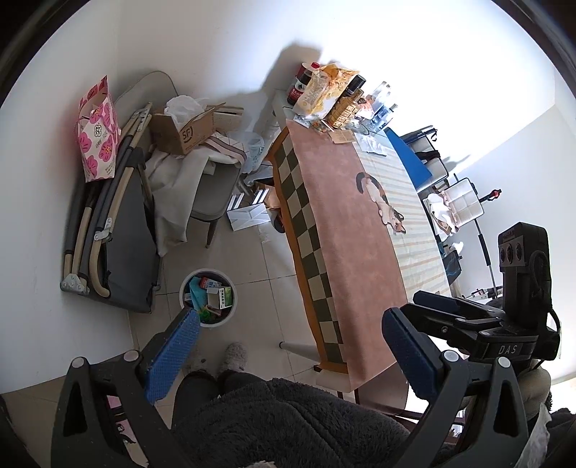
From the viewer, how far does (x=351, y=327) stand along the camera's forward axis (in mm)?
569

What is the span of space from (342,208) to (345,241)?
111 millimetres

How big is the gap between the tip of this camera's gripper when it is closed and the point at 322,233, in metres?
0.512

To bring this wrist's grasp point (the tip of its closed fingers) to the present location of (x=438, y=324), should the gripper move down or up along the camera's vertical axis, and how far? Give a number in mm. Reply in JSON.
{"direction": "down", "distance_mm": 20}

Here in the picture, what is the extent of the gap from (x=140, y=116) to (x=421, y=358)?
836 mm

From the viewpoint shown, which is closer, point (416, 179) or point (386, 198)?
point (386, 198)

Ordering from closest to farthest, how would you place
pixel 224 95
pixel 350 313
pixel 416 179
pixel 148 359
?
pixel 148 359
pixel 350 313
pixel 224 95
pixel 416 179

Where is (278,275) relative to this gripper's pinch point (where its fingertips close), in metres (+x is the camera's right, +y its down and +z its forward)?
(-0.063, 0.153, 1.175)

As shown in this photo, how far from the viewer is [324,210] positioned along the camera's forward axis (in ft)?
2.150

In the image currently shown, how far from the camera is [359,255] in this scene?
0.651 meters

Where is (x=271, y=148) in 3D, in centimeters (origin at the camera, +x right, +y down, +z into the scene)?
(-6.8, -38.7, 84.3)

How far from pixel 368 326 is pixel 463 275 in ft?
7.773

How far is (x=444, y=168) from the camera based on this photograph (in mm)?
1194

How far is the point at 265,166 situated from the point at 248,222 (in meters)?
0.358

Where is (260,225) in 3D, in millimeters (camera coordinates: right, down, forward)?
(-174, -116, 1374)

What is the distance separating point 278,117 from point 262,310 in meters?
0.973

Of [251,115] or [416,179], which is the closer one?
[251,115]

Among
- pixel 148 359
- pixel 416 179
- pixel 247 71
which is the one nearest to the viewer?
pixel 148 359

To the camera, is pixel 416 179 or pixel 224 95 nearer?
pixel 224 95

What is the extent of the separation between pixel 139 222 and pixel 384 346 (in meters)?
0.890

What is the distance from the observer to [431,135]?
1.249 m

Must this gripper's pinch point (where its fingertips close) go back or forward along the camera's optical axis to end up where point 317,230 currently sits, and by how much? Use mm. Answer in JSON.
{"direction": "forward", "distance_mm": 500}

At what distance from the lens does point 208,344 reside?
0.997 metres

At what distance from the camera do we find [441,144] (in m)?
1.451

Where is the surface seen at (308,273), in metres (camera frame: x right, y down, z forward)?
(0.065, 0.097, 0.730)

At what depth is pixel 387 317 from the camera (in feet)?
0.341

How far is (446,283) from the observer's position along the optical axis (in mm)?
856
